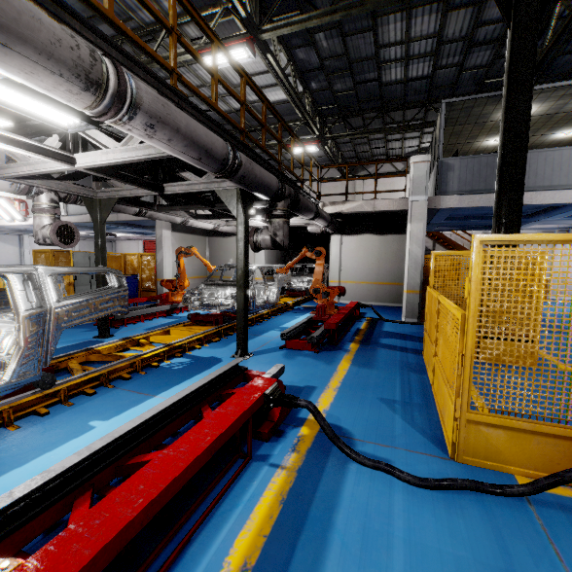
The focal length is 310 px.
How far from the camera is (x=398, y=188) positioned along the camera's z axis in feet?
71.4

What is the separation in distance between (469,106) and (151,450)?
506 inches

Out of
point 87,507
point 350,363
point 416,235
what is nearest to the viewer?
point 87,507

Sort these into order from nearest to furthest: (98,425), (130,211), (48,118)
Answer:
(98,425)
(48,118)
(130,211)

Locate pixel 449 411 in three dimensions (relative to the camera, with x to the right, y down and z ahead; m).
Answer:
(1.82, 1.41, 3.49)

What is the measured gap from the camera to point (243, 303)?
6.20 m

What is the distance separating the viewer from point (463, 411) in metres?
3.08

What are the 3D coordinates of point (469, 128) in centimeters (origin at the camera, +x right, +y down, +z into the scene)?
(697, -597, 1217)

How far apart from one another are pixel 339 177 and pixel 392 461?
73.1 ft

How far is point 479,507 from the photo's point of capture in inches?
100

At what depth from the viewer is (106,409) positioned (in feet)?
13.1

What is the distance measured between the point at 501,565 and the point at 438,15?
12.5m

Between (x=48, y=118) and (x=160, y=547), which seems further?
(x=48, y=118)

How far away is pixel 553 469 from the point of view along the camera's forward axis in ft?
9.46

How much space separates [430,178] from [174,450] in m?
13.4

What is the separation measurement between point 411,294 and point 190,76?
11.9 m

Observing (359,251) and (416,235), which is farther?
(359,251)

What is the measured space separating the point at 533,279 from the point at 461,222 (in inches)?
335

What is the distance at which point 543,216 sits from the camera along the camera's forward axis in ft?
38.9

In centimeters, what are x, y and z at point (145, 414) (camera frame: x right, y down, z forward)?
(-144, 132, 313)

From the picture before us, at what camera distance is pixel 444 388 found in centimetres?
381

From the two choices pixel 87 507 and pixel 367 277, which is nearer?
pixel 87 507

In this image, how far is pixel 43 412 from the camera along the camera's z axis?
377 cm
